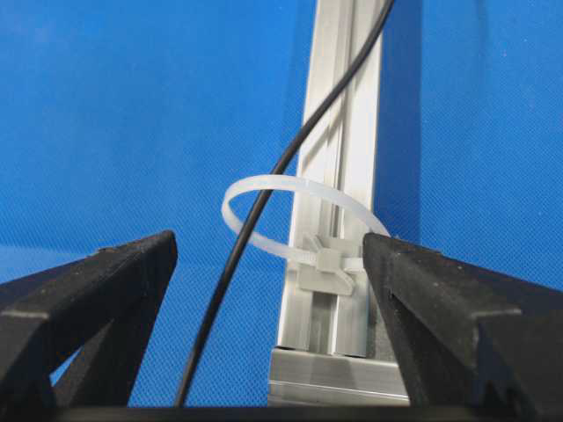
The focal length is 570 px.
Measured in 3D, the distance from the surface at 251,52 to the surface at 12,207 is 130 millimeters.
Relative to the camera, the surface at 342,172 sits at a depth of 218 millimeters.
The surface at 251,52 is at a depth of 276 millimeters.
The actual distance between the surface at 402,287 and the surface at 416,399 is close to 25 millimeters.
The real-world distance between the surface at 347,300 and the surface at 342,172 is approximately 53 millimeters.
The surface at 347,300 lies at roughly 191 millimeters from the camera.
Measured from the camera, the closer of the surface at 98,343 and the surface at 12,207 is the surface at 98,343.
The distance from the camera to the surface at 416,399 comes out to 124 millimeters.
